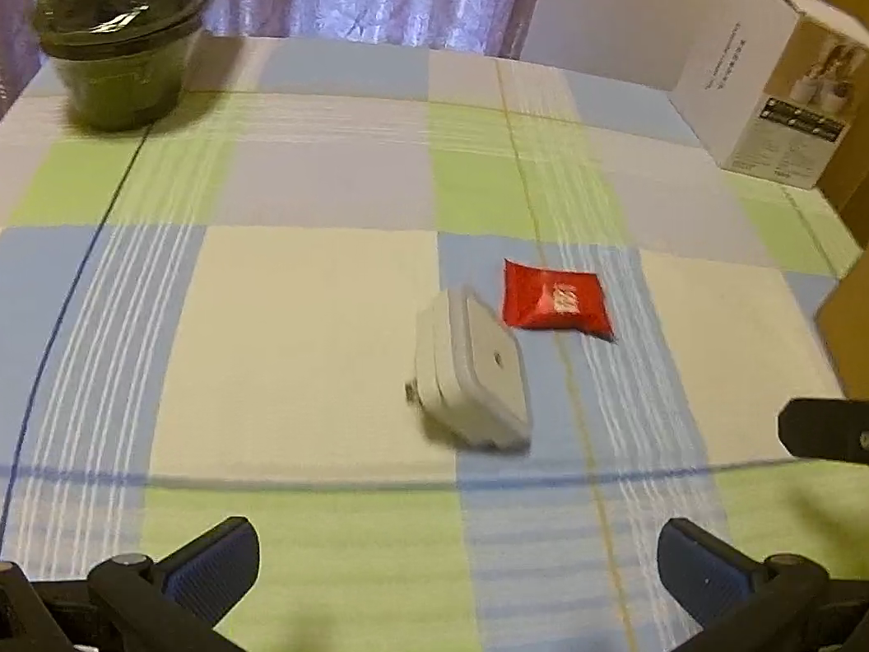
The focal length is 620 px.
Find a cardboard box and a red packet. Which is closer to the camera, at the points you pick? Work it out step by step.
Cardboard box: pixel (779, 71), depth ≈ 44.7 cm
Red packet: pixel (536, 297), depth ≈ 35.5 cm
Comparison: 35.5 < 44.7
Answer: red packet
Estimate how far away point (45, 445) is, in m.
0.248
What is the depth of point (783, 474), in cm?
33.5
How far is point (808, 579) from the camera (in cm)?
8.5
